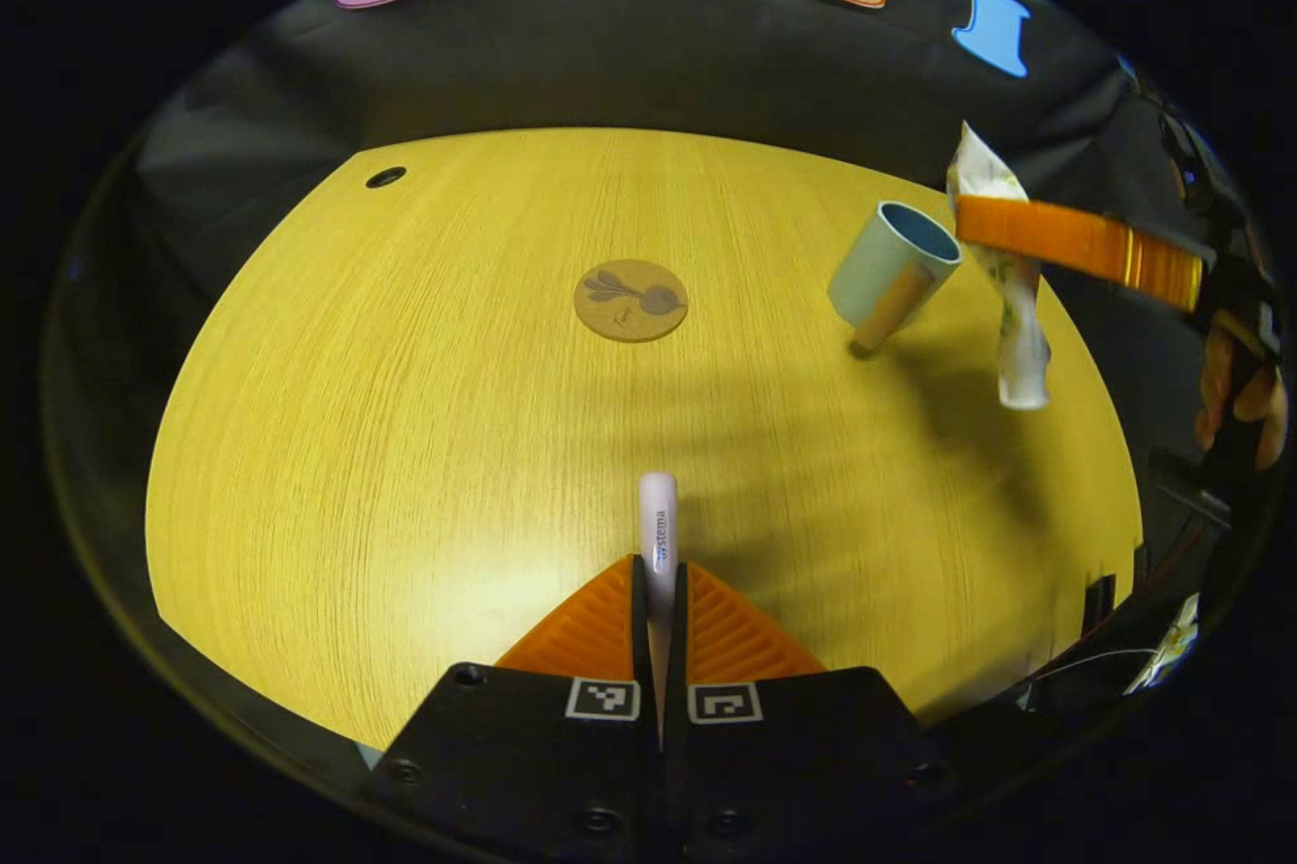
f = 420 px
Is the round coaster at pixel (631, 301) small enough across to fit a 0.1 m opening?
Yes
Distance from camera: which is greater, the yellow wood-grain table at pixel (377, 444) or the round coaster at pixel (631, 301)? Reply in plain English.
Comparing the yellow wood-grain table at pixel (377, 444) with the round coaster at pixel (631, 301), the object at greater depth is the round coaster.
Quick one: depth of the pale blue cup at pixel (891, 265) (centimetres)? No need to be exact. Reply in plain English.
The camera is separated from the pale blue cup at pixel (891, 265) by 24 cm.
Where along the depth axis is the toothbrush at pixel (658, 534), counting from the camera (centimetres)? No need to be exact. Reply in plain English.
The toothbrush at pixel (658, 534) is at a depth of 14 cm.
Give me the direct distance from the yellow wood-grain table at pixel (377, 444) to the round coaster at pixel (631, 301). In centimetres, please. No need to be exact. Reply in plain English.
The round coaster at pixel (631, 301) lies at a distance from the yellow wood-grain table at pixel (377, 444) of about 20 cm.
